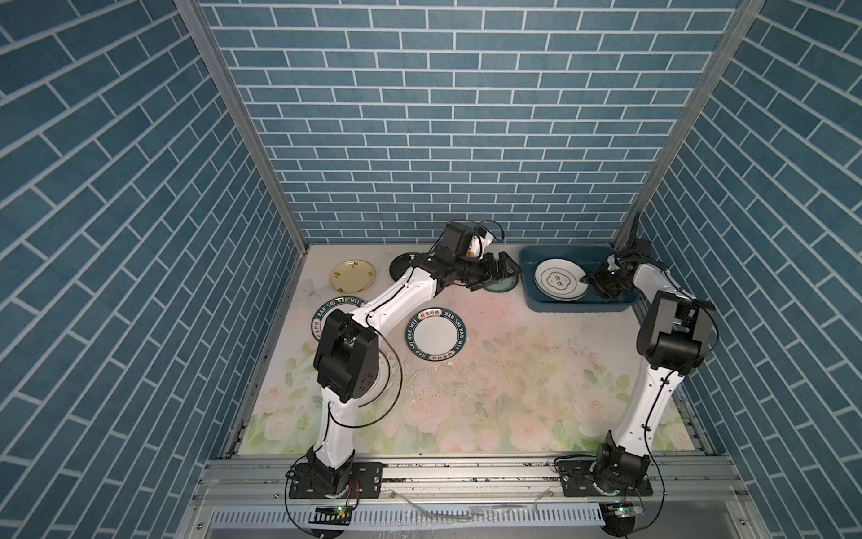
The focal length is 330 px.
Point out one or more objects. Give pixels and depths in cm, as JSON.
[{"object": "aluminium rail frame", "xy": [422, 497], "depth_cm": 74.0}]
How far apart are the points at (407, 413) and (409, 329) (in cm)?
24.5
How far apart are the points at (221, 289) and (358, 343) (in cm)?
54.9
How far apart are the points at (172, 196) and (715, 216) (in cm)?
124.6
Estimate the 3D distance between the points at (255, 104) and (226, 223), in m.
0.335
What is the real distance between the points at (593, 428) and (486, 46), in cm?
97.1
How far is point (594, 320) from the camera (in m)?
1.043
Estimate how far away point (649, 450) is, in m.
0.638
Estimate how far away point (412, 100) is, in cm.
88.1
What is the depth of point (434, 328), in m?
1.019
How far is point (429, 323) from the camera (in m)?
1.023
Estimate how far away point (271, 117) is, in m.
0.926
